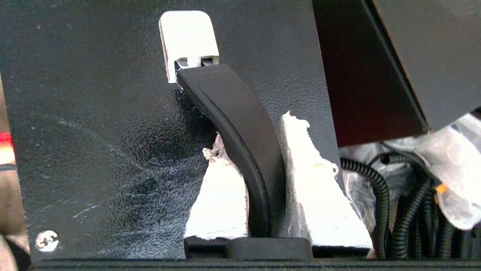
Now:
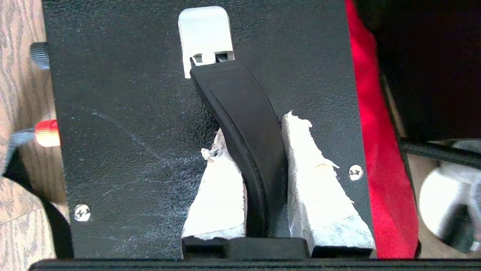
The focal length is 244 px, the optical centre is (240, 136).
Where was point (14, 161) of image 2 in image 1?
out of view
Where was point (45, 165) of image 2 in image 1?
out of view
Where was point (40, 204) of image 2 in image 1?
out of view
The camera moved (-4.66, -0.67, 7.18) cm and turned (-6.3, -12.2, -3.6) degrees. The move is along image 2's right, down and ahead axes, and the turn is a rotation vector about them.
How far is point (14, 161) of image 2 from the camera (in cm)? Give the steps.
Same point in image 1: out of view, so can't triangulate
Depth by eye ≈ 34.9 cm
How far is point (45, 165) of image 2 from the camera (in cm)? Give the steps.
Same point in image 1: out of view, so can't triangulate
Depth by eye ≈ 35.1 cm
